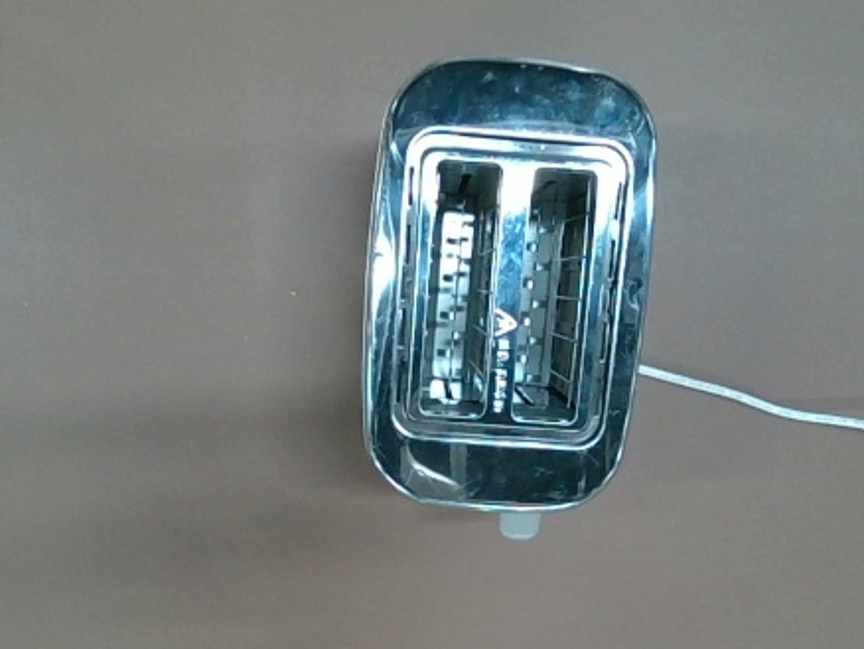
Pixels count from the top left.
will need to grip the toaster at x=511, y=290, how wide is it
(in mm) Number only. 154
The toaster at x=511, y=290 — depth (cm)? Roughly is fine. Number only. 42
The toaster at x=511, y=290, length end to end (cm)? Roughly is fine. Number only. 24
